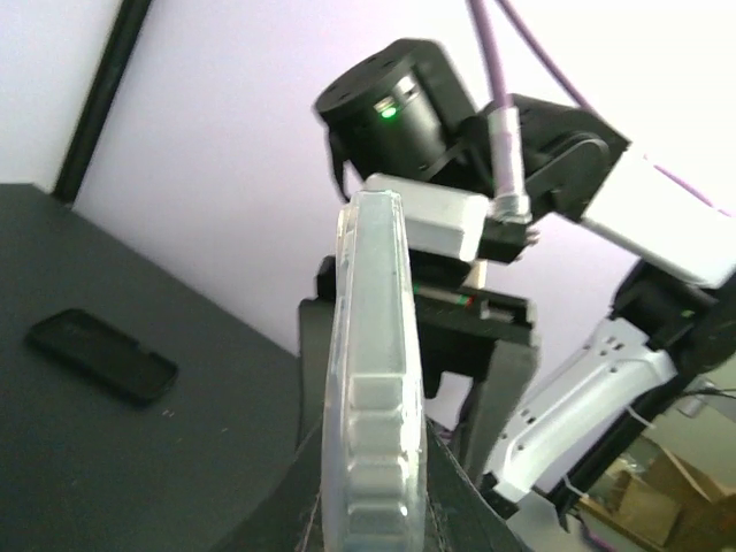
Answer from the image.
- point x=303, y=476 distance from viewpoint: 0.07 metres
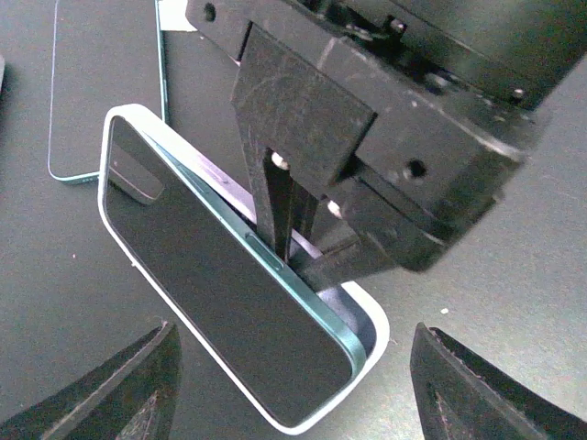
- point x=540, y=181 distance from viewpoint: 0.19 metres
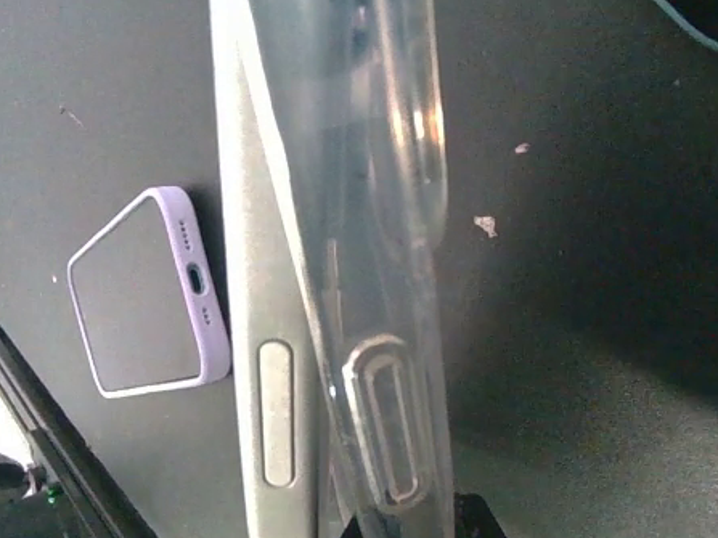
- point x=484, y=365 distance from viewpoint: 0.14 metres
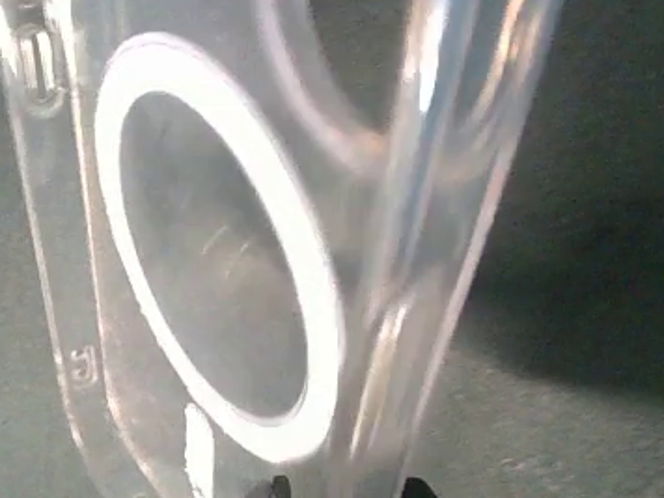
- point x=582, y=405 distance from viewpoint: 0.10 metres
